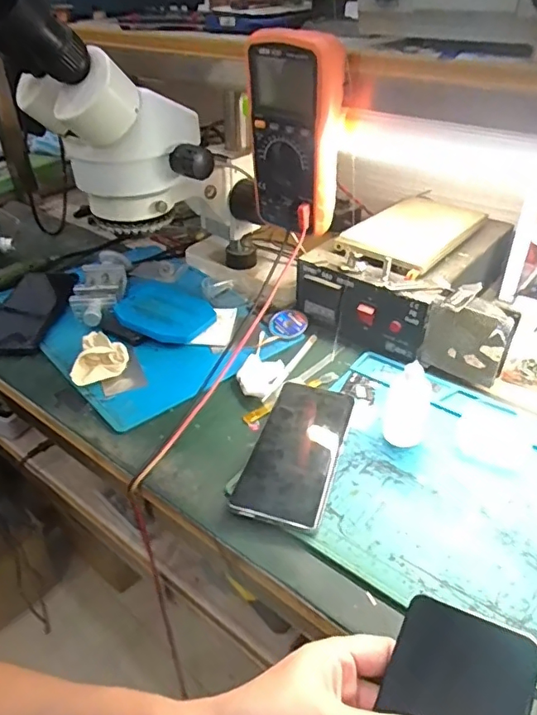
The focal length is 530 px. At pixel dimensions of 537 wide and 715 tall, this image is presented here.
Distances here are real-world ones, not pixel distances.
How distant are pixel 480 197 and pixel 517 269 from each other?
0.431ft

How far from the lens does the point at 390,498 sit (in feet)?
1.440

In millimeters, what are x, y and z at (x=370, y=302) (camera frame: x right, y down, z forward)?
(110, -60, 573)

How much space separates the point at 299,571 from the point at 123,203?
0.381 metres

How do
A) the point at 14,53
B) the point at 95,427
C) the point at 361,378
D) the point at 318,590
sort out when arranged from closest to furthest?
the point at 318,590 < the point at 14,53 < the point at 95,427 < the point at 361,378

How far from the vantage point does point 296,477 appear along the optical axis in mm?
442

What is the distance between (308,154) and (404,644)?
401mm

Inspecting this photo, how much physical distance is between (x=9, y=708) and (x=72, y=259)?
1.997ft

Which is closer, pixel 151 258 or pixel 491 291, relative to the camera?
pixel 491 291

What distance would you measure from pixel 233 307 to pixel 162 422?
216mm

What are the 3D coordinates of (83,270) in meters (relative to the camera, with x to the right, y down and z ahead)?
(-0.253, -0.119, 0.726)

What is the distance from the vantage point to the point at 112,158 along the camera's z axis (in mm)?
492

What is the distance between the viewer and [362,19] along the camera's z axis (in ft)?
1.497

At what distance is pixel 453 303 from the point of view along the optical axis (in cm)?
51.6

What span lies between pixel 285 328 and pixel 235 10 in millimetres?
345

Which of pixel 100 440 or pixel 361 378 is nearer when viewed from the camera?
pixel 100 440

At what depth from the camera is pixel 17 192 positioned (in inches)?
38.76

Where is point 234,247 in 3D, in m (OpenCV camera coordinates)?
(-0.046, -0.150, 0.722)

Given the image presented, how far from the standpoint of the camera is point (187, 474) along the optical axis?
47.0 cm

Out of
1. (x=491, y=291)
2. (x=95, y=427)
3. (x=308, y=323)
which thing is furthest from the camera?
(x=491, y=291)

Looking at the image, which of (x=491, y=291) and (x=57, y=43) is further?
(x=491, y=291)

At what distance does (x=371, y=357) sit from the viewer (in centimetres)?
59.2

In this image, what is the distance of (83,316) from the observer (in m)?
0.637
